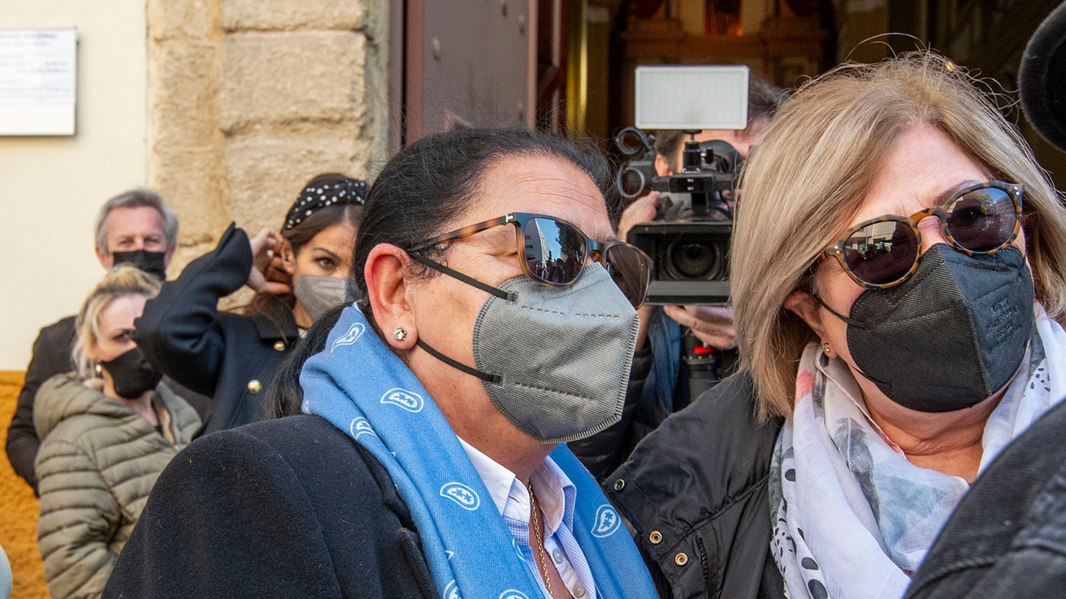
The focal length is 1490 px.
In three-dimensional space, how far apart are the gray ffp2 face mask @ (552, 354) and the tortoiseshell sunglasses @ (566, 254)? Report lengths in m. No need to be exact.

~0.1 meters

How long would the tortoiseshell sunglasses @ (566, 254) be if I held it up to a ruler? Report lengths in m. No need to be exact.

~0.2 meters

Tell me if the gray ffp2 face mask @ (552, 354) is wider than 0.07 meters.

yes

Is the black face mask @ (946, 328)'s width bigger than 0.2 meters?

no

